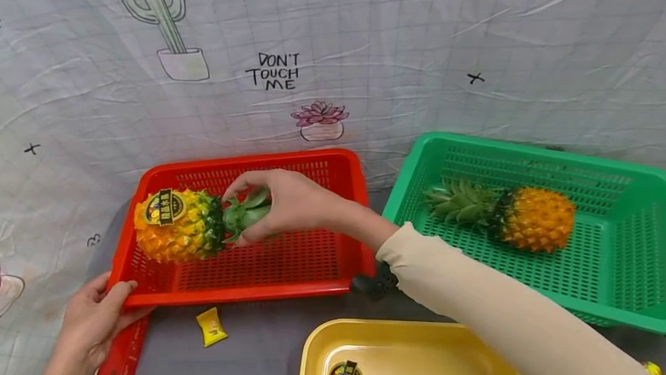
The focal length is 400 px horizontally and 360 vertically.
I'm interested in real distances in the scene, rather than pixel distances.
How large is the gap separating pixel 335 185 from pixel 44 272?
451 mm

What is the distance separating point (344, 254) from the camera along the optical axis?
0.622 m

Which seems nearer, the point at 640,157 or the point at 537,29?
the point at 537,29

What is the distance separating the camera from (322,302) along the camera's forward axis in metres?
0.562

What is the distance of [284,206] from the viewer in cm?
42.8

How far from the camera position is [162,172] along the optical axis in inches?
25.31

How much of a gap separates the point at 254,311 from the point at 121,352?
0.185m

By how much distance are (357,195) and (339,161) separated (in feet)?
0.262

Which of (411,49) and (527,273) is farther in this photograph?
(527,273)

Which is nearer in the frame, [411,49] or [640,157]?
[411,49]

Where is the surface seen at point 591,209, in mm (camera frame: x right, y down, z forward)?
(406, 40, 651)

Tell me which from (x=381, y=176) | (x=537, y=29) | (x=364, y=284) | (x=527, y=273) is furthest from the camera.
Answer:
(x=381, y=176)

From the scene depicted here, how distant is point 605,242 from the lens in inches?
23.79

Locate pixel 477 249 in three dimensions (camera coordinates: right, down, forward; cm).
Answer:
(22.3, 10.6, 62.4)

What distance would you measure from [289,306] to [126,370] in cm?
23.6

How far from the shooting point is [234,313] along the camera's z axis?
56.0 cm

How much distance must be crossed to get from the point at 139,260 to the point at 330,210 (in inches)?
13.13

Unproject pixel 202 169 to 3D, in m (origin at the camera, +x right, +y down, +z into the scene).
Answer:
(-0.215, -0.033, 0.661)

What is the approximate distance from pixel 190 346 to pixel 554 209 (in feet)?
1.769

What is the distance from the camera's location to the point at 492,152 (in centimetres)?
65.3

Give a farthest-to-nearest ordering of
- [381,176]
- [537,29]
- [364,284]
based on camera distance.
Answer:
1. [381,176]
2. [537,29]
3. [364,284]

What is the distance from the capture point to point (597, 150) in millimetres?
644

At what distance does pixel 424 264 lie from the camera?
1.148 ft
